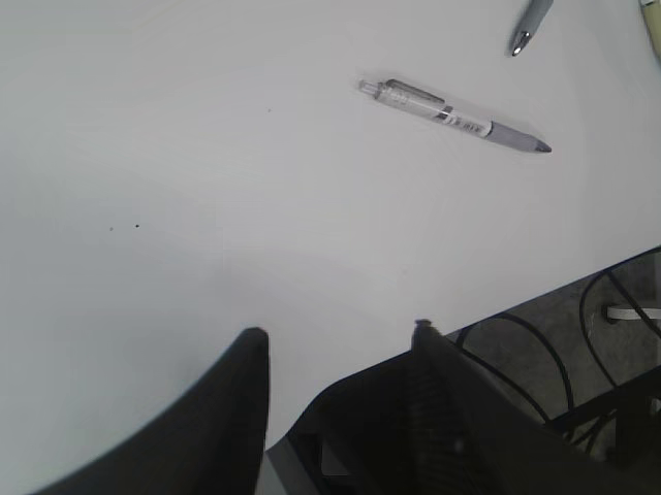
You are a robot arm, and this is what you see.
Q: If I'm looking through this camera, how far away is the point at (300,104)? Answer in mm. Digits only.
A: 305
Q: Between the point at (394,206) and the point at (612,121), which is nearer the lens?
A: point at (394,206)
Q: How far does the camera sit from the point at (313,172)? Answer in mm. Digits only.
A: 311
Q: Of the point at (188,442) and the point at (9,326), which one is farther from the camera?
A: point at (9,326)
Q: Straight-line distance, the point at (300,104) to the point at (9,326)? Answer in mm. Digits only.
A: 196
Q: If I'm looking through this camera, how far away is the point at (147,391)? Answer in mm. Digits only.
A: 287
